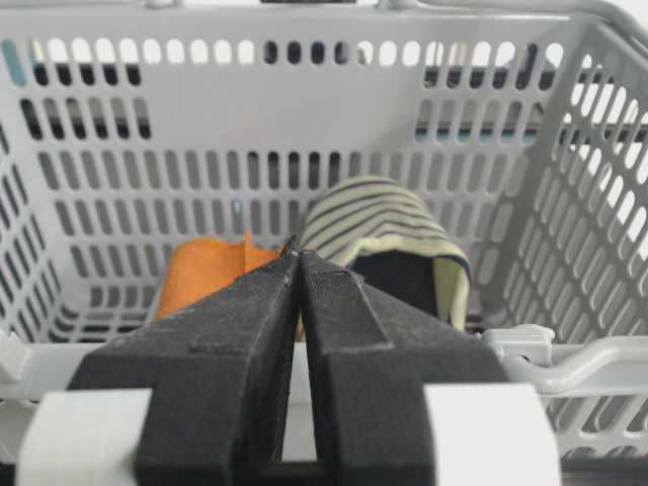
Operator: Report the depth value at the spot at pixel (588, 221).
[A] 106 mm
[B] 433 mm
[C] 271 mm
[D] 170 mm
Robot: B
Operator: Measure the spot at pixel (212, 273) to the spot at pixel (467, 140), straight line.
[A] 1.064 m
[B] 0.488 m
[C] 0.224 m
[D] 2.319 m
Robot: C
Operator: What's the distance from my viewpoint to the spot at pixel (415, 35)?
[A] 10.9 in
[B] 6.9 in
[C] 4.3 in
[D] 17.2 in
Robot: D
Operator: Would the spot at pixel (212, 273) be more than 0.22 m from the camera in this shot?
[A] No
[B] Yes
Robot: B
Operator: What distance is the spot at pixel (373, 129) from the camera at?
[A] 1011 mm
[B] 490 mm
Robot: B
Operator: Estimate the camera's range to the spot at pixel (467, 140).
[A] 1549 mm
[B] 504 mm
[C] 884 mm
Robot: B
